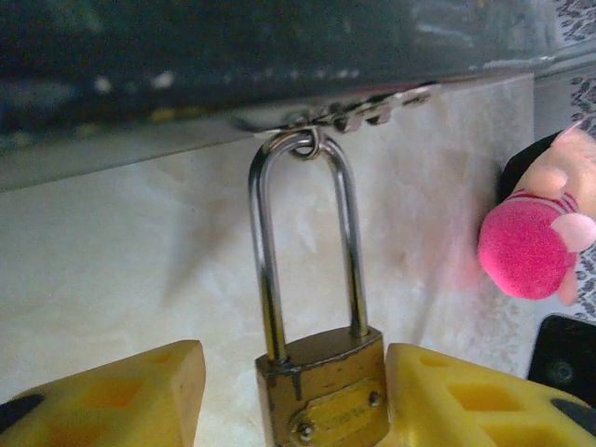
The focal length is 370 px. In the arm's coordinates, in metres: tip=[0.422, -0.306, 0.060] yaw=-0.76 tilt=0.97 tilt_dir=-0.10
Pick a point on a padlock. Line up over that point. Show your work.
Padlock: pixel (326, 396)
Spot straight below the gripper: (295, 360)
Offset right in the picture ~ -0.006 m, after correcting for the viewing angle (in raw pixels, the point is right of the landing spot)
Offset up in the picture ~ -0.003 m
Picture right, in the arm's axes = (cos(yaw), sin(yaw)) = (cos(-0.76), sin(-0.76)) = (0.725, -0.689)
Picture up, in the arm's axes = (-sin(yaw), cos(yaw)) = (0.689, 0.725)
Move = offset right * picture right + offset up * picture up = -0.006 * (0.725, -0.689) + (-0.003) * (0.689, 0.725) = (-0.006, 0.002) m
Goal = tip + move = (0.422, -0.306) + (-0.006, 0.002) = (0.416, -0.304) m
Length of the move = sqrt((-0.006)**2 + 0.002**2) = 0.006 m
Lined up already (within 0.02 m)? 0.006 < 0.02, so yes
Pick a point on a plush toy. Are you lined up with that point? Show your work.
Plush toy: pixel (526, 247)
Spot straight below the gripper: (295, 360)
Offset right in the picture ~ 0.260 m
Offset up in the picture ~ 0.034 m
Picture right, in the arm's axes = (cos(yaw), sin(yaw)) = (cos(-0.76), sin(-0.76)) = (0.725, -0.689)
Picture up, in the arm's axes = (-sin(yaw), cos(yaw)) = (0.689, 0.725)
Move = offset right * picture right + offset up * picture up = 0.260 * (0.725, -0.689) + 0.034 * (0.689, 0.725) = (0.212, -0.154) m
Goal = tip + move = (0.422, -0.306) + (0.212, -0.154) = (0.634, -0.460) m
Length of the move = sqrt(0.212**2 + (-0.154)**2) = 0.262 m
Lined up (within 0.02 m)? 0.262 >= 0.02, so no
